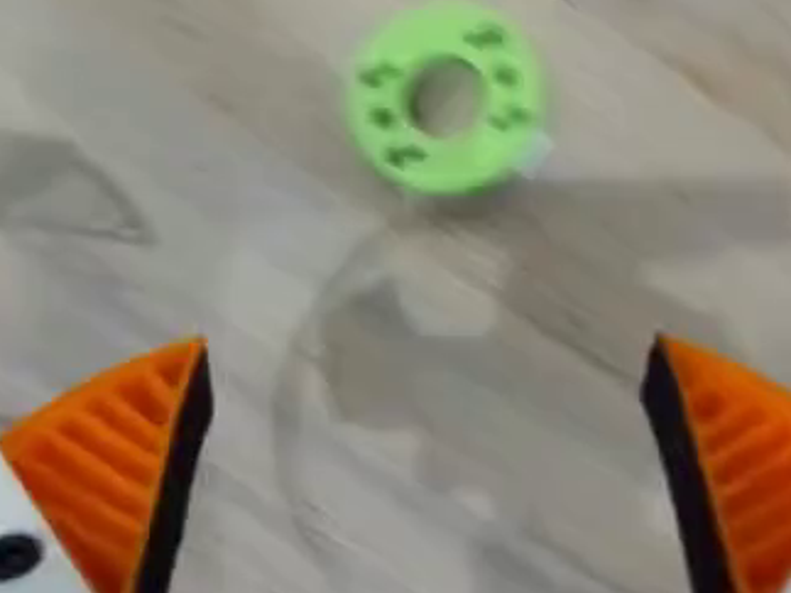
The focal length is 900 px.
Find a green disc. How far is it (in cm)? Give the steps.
Position in the image: (456, 162)
Edge pixels: (346, 98), (542, 98)
Apparent size = 542 − 346 = 196 px
Actual size ≈ 8.9 cm
Distance = focal length × actual size / apparent size = 900 × 8.9 / 196 = 40.9 cm
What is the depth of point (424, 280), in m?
0.437
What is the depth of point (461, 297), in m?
0.438
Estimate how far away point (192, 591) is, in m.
0.460
